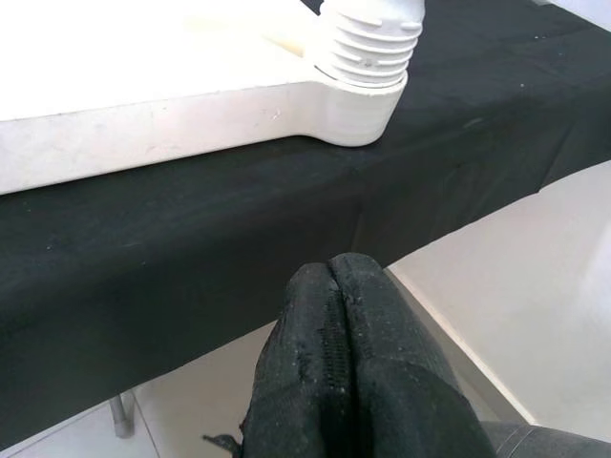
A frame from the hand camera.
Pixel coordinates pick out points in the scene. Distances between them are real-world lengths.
From point (x=529, y=92) to point (x=113, y=256) it is 38 cm.
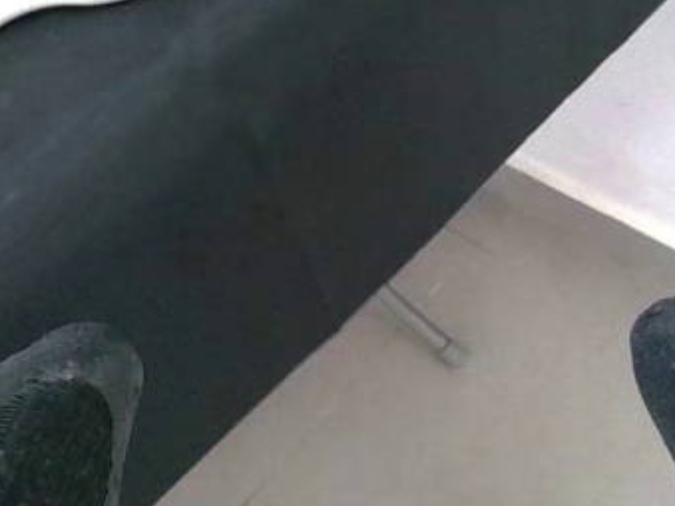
From point (x=357, y=50) to point (x=297, y=148) it is 4 cm.
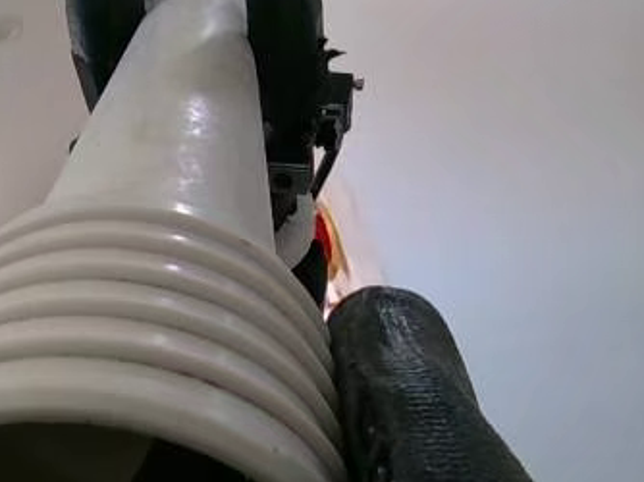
From point (x=33, y=286) to point (x=616, y=164) it is 88 cm.
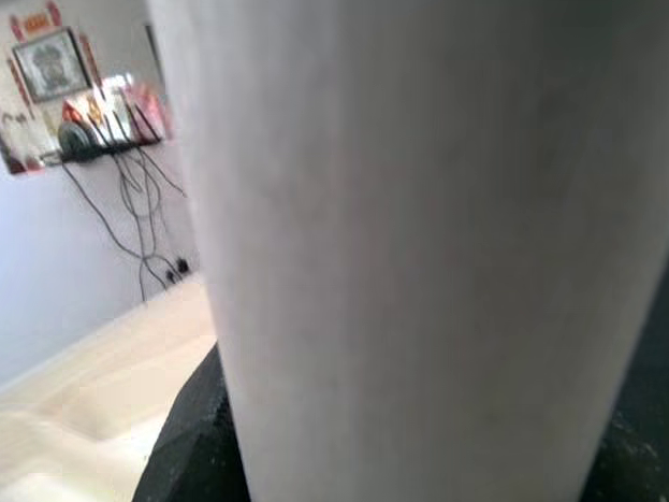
From point (x=517, y=248) to point (x=310, y=224) it is 2 cm.
